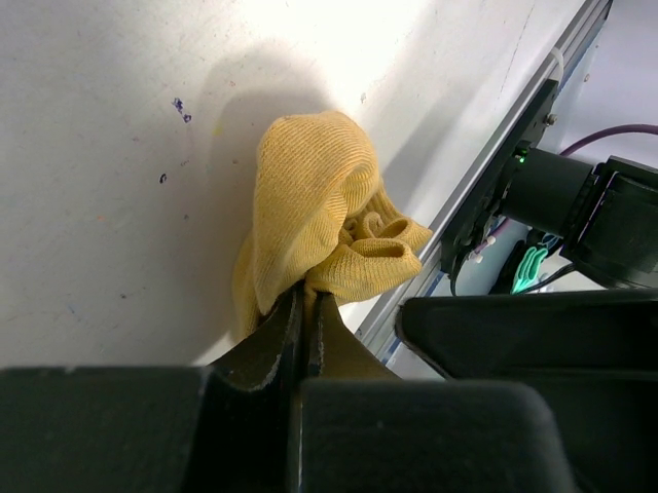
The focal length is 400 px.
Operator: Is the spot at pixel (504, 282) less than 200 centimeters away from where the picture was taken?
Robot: yes
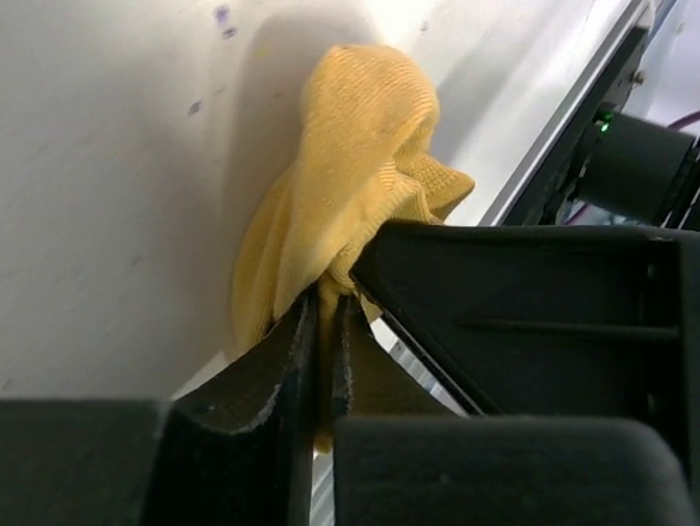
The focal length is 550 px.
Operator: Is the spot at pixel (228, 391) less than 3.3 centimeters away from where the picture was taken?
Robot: no
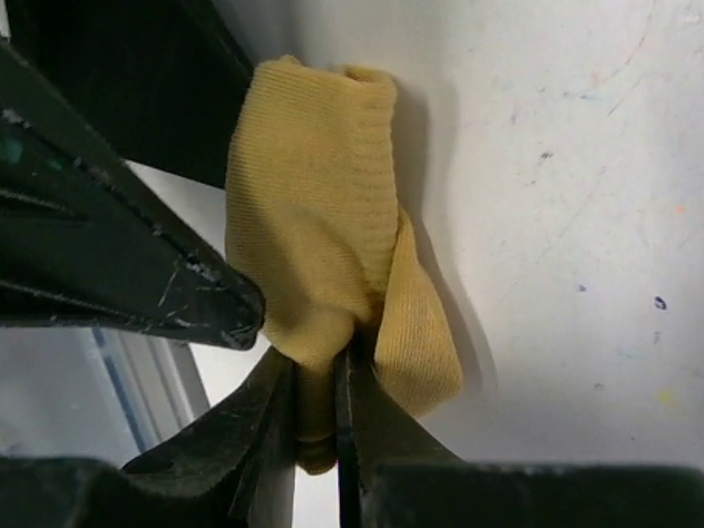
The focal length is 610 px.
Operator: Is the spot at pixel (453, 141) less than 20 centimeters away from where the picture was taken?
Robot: yes
